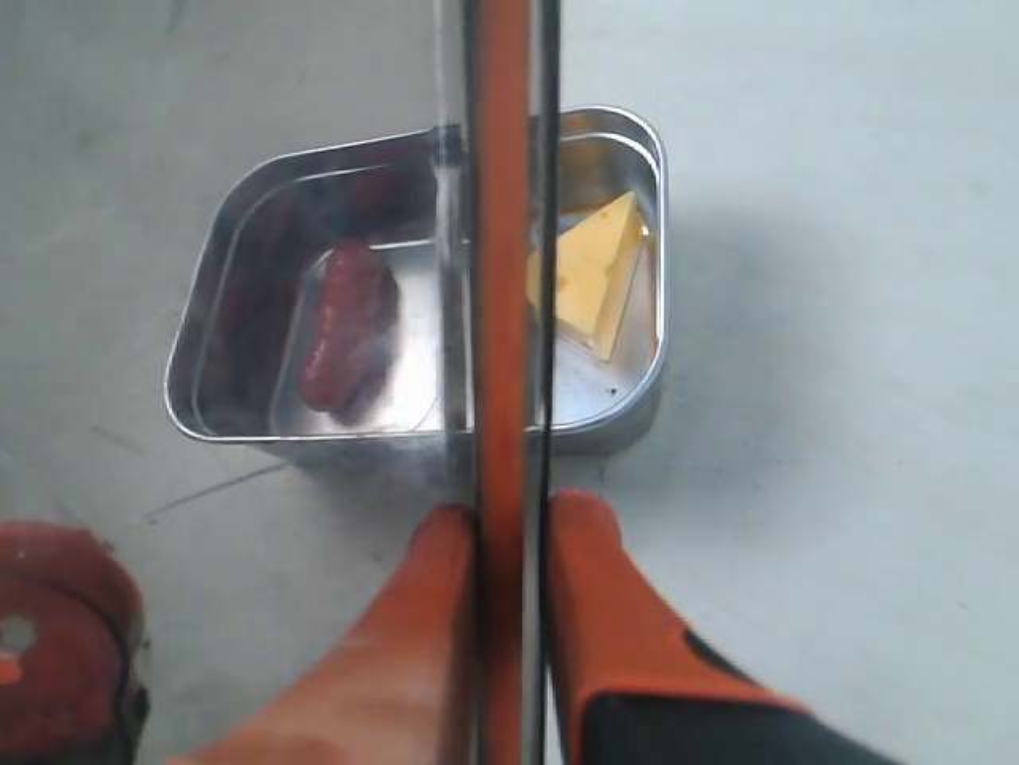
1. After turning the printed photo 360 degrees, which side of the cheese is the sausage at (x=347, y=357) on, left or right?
left
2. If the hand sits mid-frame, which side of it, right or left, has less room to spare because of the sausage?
left
